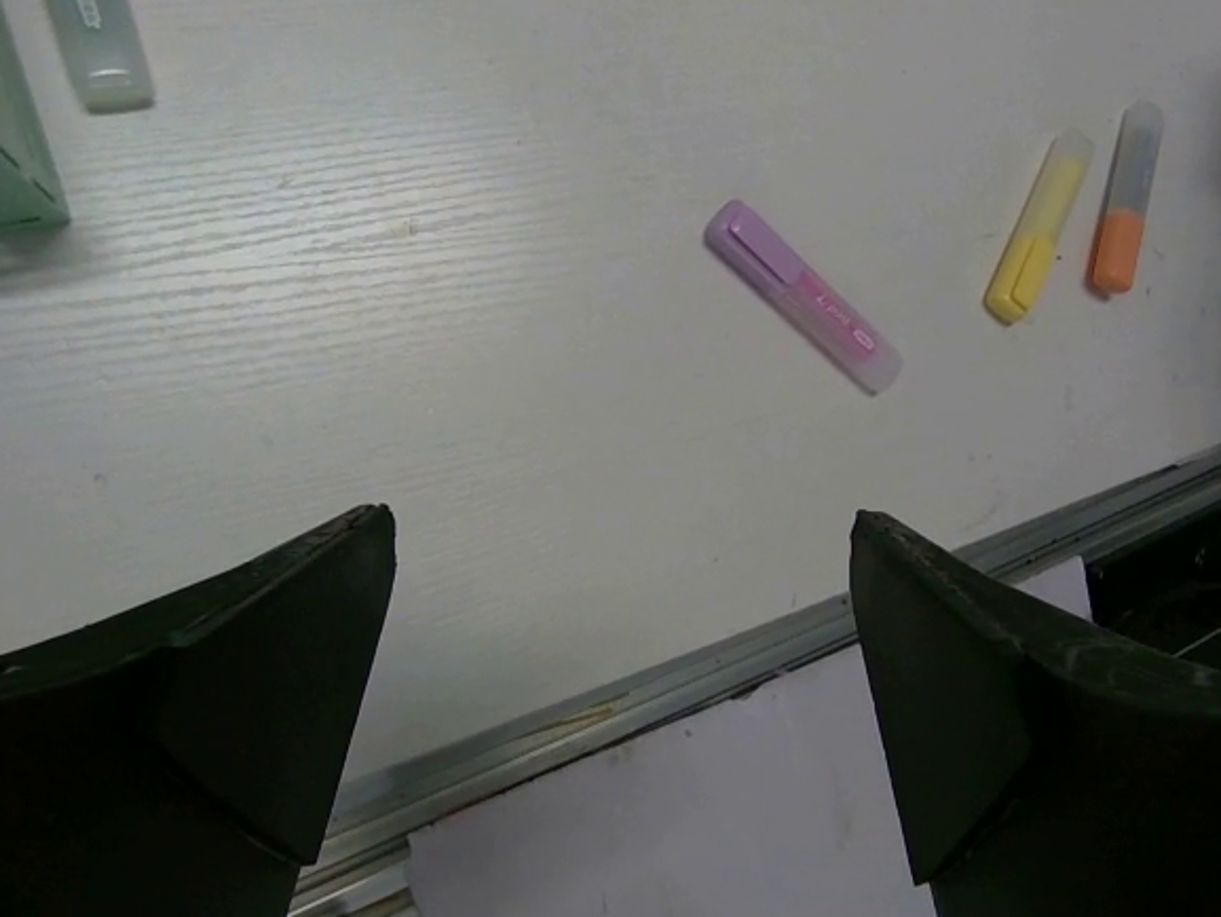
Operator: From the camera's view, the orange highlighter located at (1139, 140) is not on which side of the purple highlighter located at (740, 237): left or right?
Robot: left
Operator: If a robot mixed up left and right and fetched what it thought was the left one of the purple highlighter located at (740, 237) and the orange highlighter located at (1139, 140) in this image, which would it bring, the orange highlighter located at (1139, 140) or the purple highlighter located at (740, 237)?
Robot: the orange highlighter
